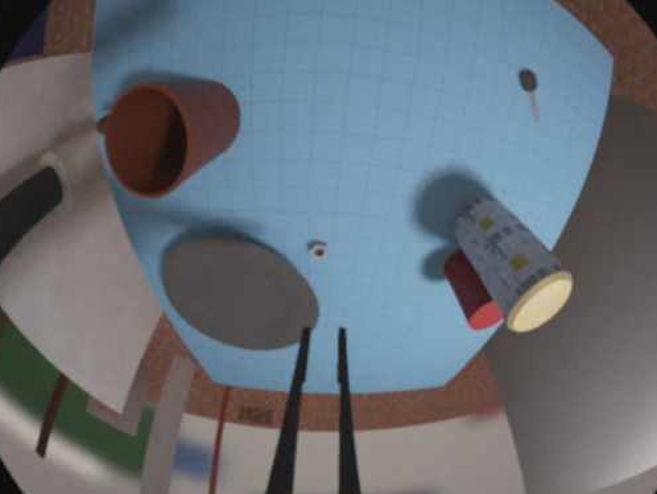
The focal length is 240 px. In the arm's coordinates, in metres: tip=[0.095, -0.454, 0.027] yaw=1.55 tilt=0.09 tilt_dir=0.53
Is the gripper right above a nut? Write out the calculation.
Nut: at (318, 252)
Going straight down, the gripper lands at: (326, 236)
Offset right in the image ≈ -0.009 m
Offset up in the image ≈ -0.017 m
Image right, in the arm's axes = (cos(yaw), sin(yaw)) = (cos(1.55), sin(1.55)) = (0.021, 1.000)
Image up, in the arm's axes = (-sin(yaw), cos(yaw)) = (-1.000, 0.021)
Move = offset right × image right + offset up × image up = -0.009 × (0.021, 1.000) + (-0.017) × (-1.000, 0.021) = (0.017, -0.009) m
Target = tip + move = (0.095, -0.454) + (0.017, -0.009) = (0.112, -0.463) m
Distance to move = √(0.017² + (-0.009)²) = 0.019 m
Lined up (within 0.02 m)? 0.019 < 0.02, so yes
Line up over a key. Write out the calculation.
Key: at (531, 87)
Going straight down, the gripper lands at: (326, 236)
Offset right in the image ≈ 0.190 m
Offset up in the image ≈ 0.171 m
Image right, in the arm's axes = (cos(yaw), sin(yaw)) = (cos(1.55), sin(1.55)) = (0.021, 1.000)
Image up, in the arm's axes = (-sin(yaw), cos(yaw)) = (-1.000, 0.021)
Move = offset right × image right + offset up × image up = 0.190 × (0.021, 1.000) + 0.171 × (-1.000, 0.021) = (-0.167, 0.194) m
Target = tip + move = (0.095, -0.454) + (-0.167, 0.194) = (-0.072, -0.260) m
Distance to move = √((-0.167)² + 0.194²) = 0.256 m
Already lined up (within 0.02 m)? 0.256 ≥ 0.02, so no
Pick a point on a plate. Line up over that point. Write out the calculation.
Plate: at (239, 293)
Going straight down, the gripper lands at: (326, 236)
Offset right in the image ≈ -0.111 m
Offset up in the image ≈ -0.075 m
Image right, in the arm's axes = (cos(yaw), sin(yaw)) = (cos(1.55), sin(1.55)) = (0.021, 1.000)
Image up, in the arm's axes = (-sin(yaw), cos(yaw)) = (-1.000, 0.021)
Move = offset right × image right + offset up × image up = -0.111 × (0.021, 1.000) + (-0.075) × (-1.000, 0.021) = (0.073, -0.113) m
Target = tip + move = (0.095, -0.454) + (0.073, -0.113) = (0.168, -0.567) m
Distance to move = √(0.073² + (-0.113)²) = 0.135 m
Already lined up (within 0.02 m)? 0.135 ≥ 0.02, so no
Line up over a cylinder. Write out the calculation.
Cylinder: at (471, 292)
Going straight down, the gripper lands at: (326, 236)
Offset right in the image ≈ 0.141 m
Offset up in the image ≈ -0.027 m
Image right, in the arm's axes = (cos(yaw), sin(yaw)) = (cos(1.55), sin(1.55)) = (0.021, 1.000)
Image up, in the arm's axes = (-sin(yaw), cos(yaw)) = (-1.000, 0.021)
Move = offset right × image right + offset up × image up = 0.141 × (0.021, 1.000) + (-0.027) × (-1.000, 0.021) = (0.030, 0.140) m
Target = tip + move = (0.095, -0.454) + (0.030, 0.140) = (0.125, -0.314) m
Distance to move = √(0.030² + 0.140²) = 0.143 m
Already lined up (within 0.02 m)? 0.143 ≥ 0.02, so no
